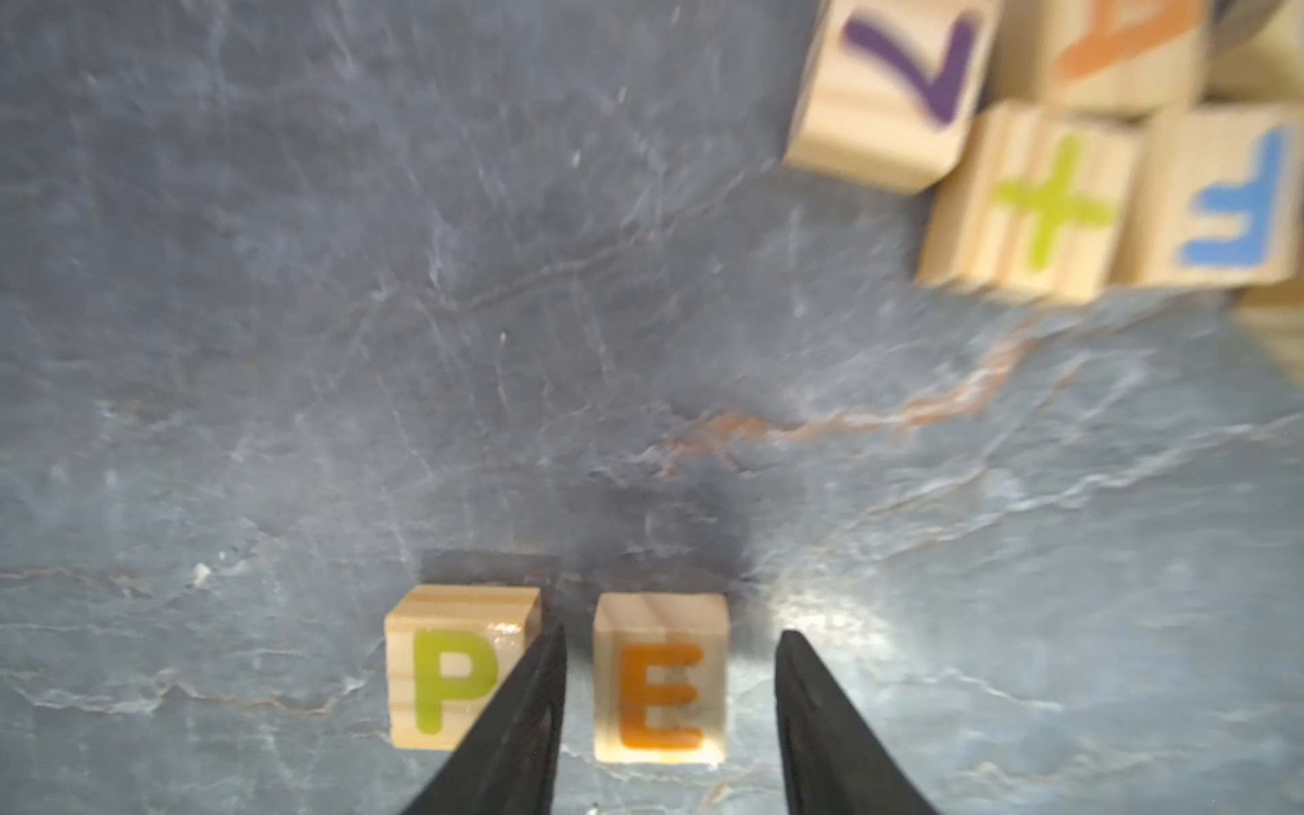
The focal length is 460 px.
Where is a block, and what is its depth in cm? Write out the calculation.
Position in the image: (659, 635)
Edge pixels: (594, 677), (725, 679)
Size in the image = √((725 - 594)² + (679 - 677)²) = 131 px
Actual size ≈ 2.8 cm
Distance = focal length × actual size / size in the image = 460 × 2.8 / 131 = 9.8 cm
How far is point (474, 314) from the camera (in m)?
0.103
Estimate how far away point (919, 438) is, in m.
0.106
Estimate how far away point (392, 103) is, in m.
0.097
